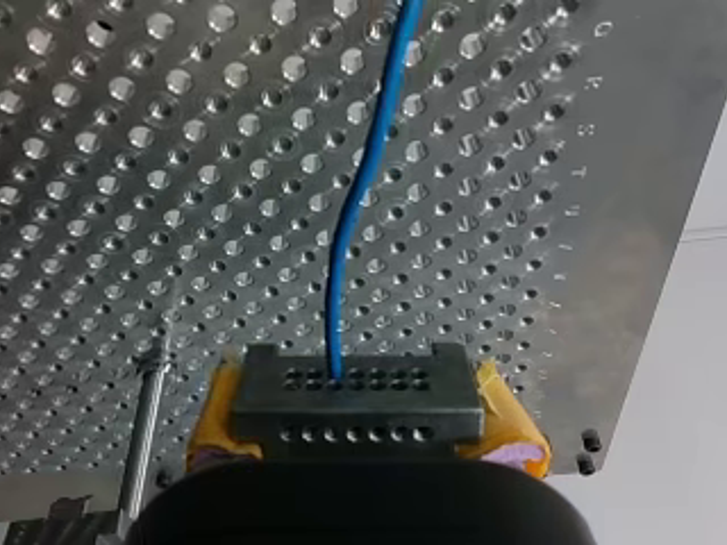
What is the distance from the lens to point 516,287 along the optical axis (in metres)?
0.321

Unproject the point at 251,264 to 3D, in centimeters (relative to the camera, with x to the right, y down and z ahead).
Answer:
(-5.0, -0.4, 30.2)

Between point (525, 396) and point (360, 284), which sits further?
point (525, 396)

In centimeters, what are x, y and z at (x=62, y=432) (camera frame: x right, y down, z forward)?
(-17.6, 9.3, 39.3)

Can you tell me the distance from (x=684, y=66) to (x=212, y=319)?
22.2 cm

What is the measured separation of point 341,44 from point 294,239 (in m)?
0.090

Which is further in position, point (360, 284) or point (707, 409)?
point (707, 409)

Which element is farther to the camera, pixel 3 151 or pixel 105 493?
pixel 105 493

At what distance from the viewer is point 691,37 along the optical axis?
0.770 feet

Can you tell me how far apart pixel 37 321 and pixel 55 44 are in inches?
5.84

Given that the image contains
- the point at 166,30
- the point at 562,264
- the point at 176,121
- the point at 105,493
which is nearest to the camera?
the point at 166,30

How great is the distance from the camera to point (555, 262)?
12.19 inches

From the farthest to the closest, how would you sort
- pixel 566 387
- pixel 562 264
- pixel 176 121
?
1. pixel 566 387
2. pixel 562 264
3. pixel 176 121

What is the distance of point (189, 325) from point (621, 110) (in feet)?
0.693

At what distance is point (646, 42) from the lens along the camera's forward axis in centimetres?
23.5

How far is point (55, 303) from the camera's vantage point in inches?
12.34

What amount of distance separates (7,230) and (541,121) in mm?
217

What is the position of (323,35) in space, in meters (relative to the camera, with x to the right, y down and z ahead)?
(-0.013, -0.078, 0.227)

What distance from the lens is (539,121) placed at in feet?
0.839

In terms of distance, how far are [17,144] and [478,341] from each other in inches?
8.92

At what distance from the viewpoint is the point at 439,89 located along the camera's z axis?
0.799 feet

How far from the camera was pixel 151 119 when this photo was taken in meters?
0.247

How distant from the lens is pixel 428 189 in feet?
0.906
